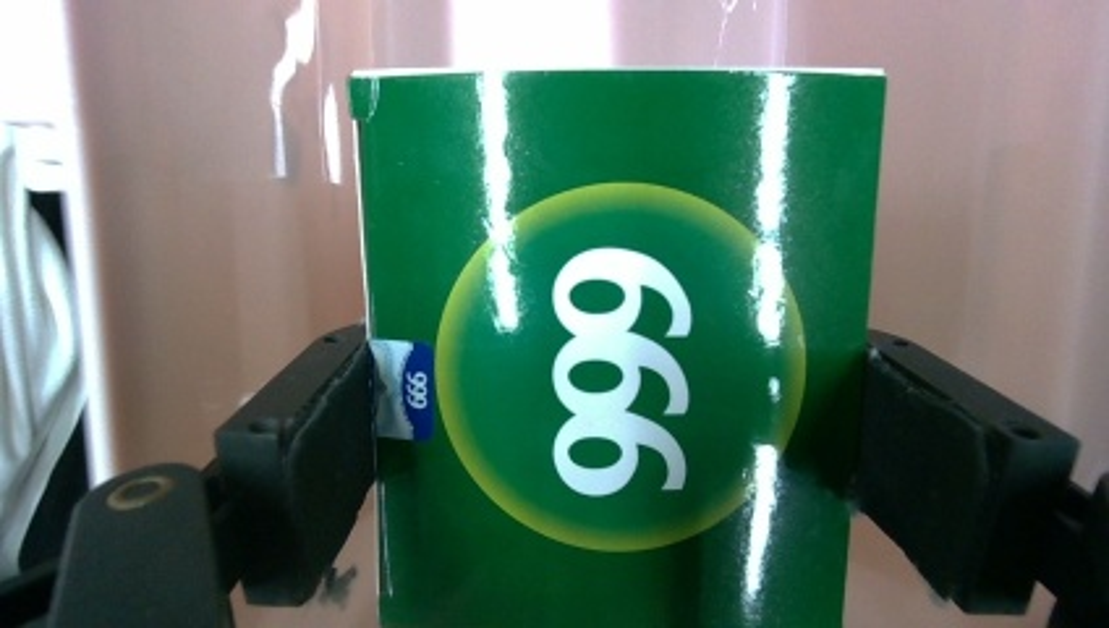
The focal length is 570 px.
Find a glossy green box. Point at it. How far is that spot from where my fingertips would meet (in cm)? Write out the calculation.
Where the fingertips would meet: pixel (598, 346), depth ≈ 11.2 cm
Glossy green box: pixel (618, 215), depth ≈ 8.0 cm
Ahead = object depth - fingertip depth = 8.0 - 11.2 = -3.2 cm
Right of the fingertips ≈ 0.0 cm
Down from the fingertips ≈ -2.0 cm
Distance = √(ahead² + right² + down²) = √((-3.2)² + 0.0² + (-2.0)²) = 3.8 cm
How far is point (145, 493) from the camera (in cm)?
6.1
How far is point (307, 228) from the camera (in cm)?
20.9
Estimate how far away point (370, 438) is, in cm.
8.7
